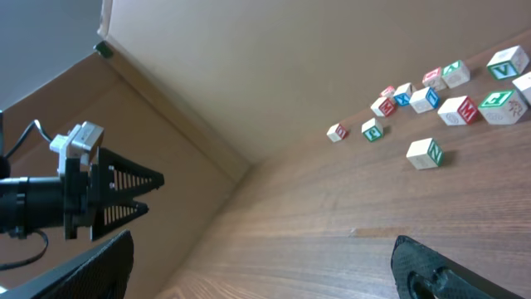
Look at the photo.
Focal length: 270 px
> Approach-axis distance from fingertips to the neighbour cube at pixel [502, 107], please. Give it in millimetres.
About 238 mm.
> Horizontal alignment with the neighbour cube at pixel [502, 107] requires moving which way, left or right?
Looks like right.
